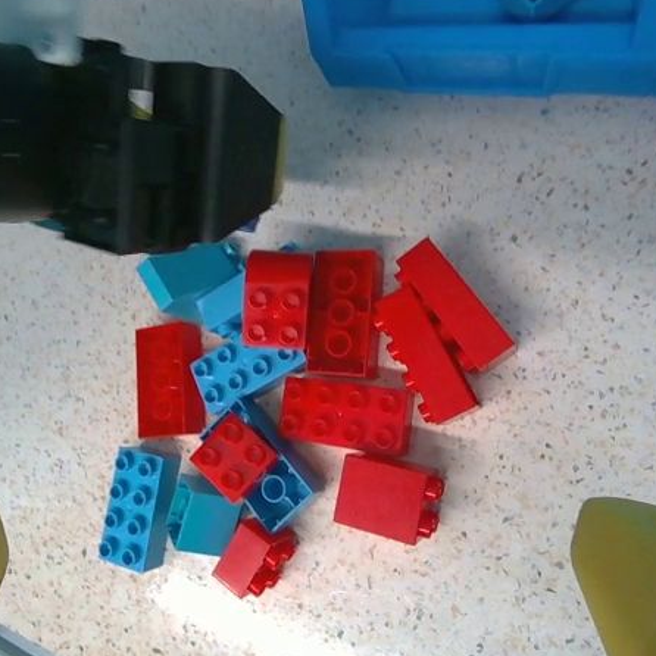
1. If a sheet were pulled sideways across the picture so it covered the blue two-by-four brick seen at 144,475 before the red lego seen at 389,497, which side would it come from, right or left?
left
2. Numbering them 1 and 2 from the right in this photo, which gets number 1, the red lego seen at 389,497 or the blue two-by-four brick seen at 144,475?
the red lego
